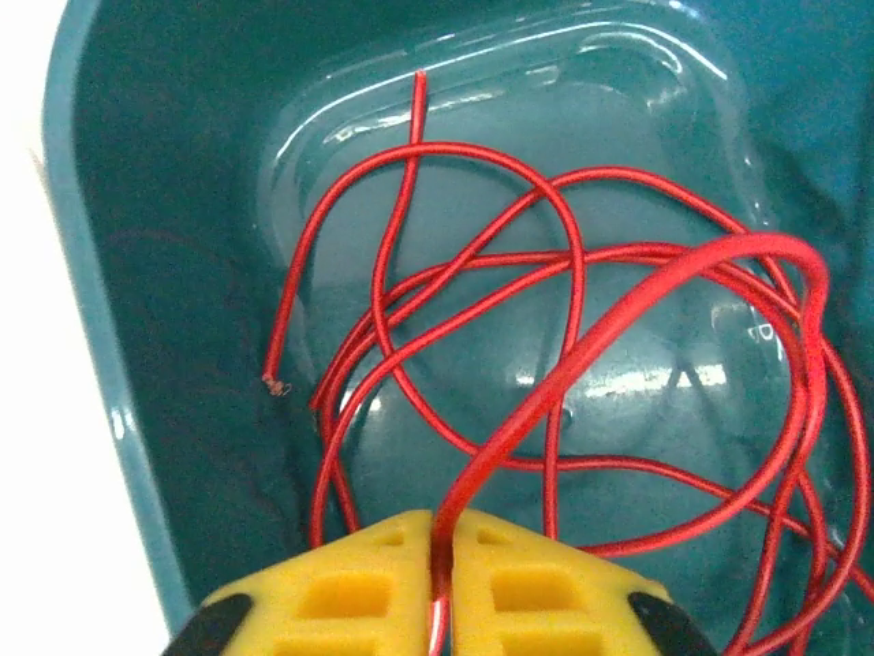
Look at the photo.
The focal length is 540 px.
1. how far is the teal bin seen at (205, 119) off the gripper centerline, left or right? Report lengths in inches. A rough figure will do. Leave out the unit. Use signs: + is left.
2
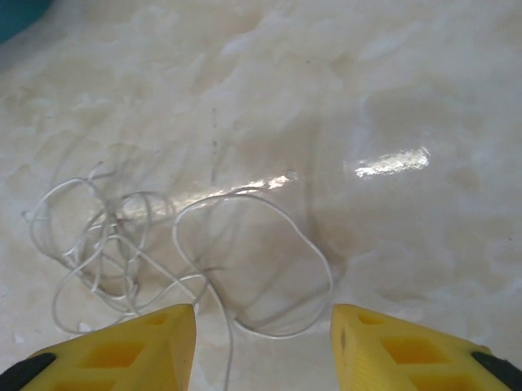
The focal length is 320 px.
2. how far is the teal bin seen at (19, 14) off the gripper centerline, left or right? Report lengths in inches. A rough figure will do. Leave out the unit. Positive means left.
5
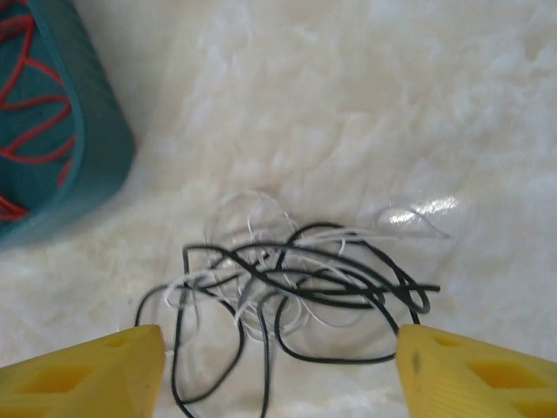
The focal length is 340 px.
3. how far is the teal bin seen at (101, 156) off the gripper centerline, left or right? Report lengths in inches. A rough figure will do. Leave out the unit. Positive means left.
4
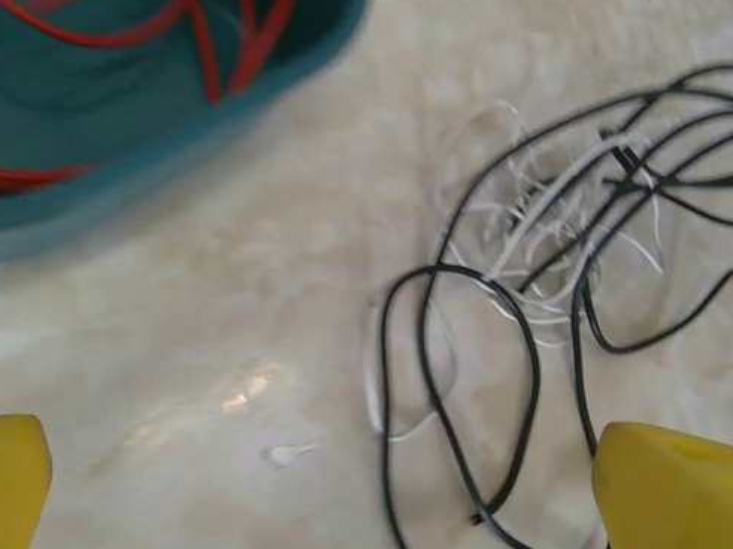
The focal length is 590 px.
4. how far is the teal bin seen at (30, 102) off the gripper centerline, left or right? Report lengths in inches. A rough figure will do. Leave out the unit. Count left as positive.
4
